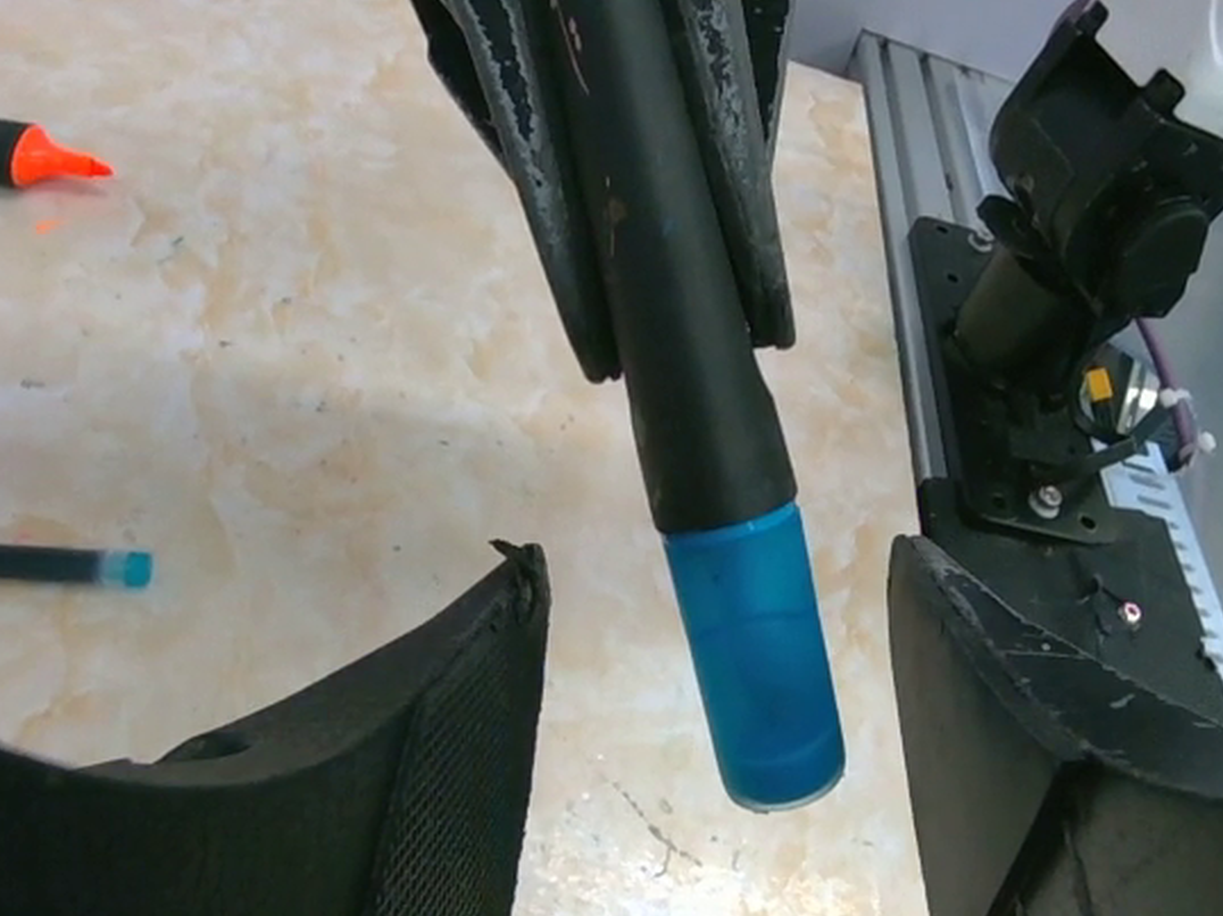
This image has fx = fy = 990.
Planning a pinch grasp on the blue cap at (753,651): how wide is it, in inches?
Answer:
0.6 inches.
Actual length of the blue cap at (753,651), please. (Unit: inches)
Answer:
1.3 inches.
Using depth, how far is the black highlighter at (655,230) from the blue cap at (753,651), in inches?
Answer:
1.8 inches.
